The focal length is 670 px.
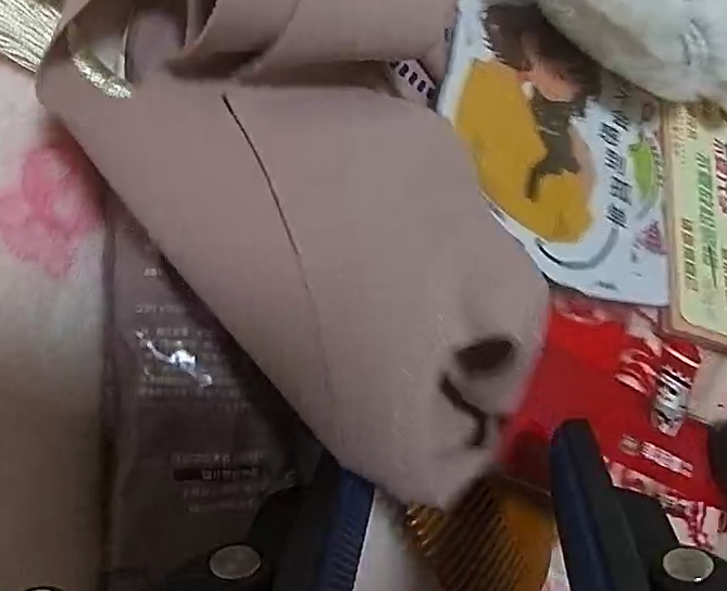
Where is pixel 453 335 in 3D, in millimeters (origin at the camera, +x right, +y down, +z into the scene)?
(15, 7, 112)

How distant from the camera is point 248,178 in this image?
0.323ft

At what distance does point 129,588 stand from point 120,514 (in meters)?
0.013

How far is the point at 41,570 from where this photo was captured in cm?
9.5

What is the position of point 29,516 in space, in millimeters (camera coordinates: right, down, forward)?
(-56, 36, 96)

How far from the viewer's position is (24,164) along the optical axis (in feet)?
0.332

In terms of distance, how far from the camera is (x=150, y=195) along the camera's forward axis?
0.313 ft

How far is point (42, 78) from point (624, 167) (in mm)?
132

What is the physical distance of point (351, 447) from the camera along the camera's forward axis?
10.3 centimetres

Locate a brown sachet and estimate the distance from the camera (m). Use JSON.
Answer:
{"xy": [186, 407], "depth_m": 0.106}

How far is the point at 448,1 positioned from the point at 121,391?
9.0 centimetres

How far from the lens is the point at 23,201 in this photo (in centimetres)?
10.1

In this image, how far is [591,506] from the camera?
8.9 cm

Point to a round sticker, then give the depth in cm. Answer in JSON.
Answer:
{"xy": [550, 168], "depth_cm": 14.5}

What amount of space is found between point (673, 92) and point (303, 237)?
11.5 centimetres

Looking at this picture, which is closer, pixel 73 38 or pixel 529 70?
pixel 73 38

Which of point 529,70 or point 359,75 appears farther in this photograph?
point 529,70

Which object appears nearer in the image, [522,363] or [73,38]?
[73,38]

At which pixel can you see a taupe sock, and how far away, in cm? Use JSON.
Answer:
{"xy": [289, 168], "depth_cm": 10.2}

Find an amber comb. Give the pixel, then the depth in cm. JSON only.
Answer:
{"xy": [479, 554], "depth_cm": 13.3}

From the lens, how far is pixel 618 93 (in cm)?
16.2
